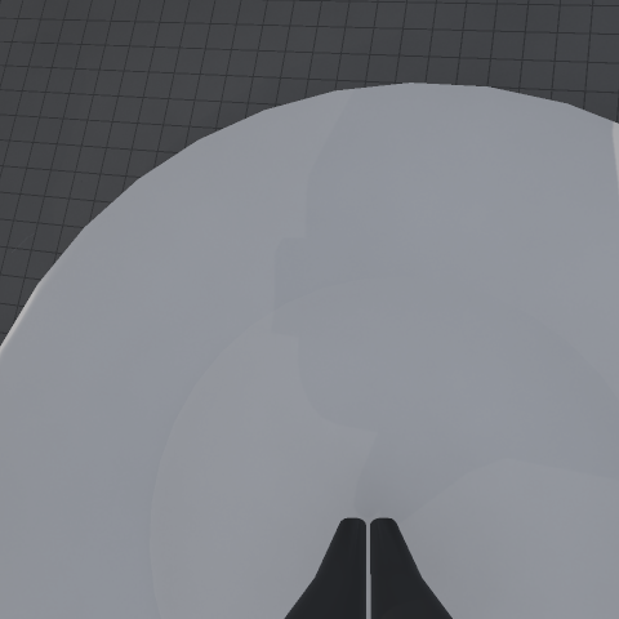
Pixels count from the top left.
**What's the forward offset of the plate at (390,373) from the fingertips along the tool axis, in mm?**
18 mm.

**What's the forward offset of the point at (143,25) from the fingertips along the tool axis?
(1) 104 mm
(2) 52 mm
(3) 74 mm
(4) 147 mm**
3

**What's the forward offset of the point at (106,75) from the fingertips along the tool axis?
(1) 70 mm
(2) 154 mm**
1

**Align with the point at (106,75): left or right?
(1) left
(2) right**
1

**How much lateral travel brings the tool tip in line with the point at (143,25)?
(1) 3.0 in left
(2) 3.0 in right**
1

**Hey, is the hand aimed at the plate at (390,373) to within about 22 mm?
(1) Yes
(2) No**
2

